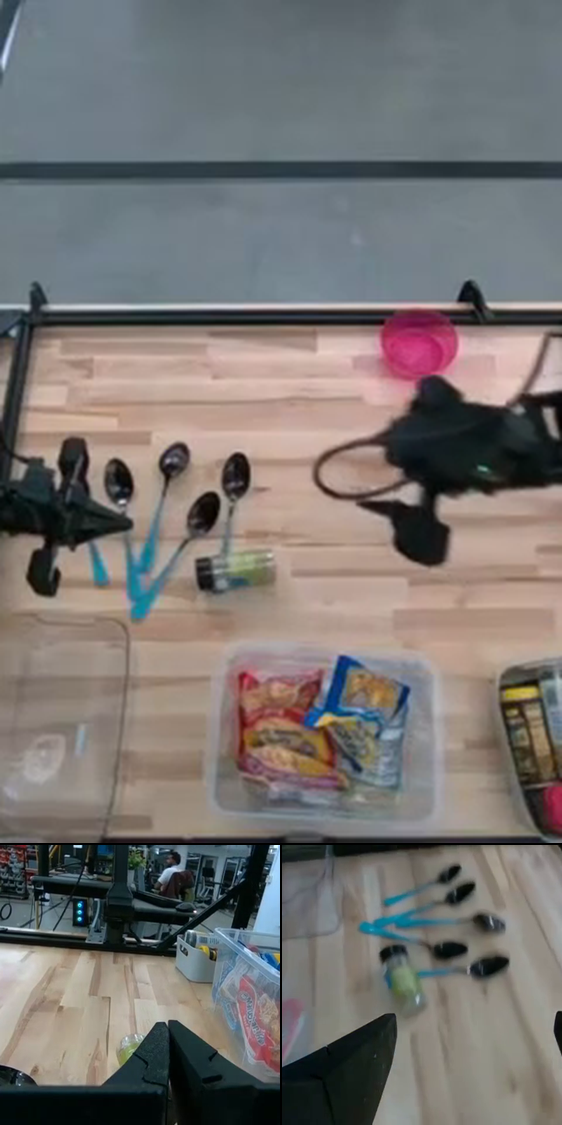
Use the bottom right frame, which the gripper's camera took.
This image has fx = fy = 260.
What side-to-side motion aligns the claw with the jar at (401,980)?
I'd say 90 mm to the left.
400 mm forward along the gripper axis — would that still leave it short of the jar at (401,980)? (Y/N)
N
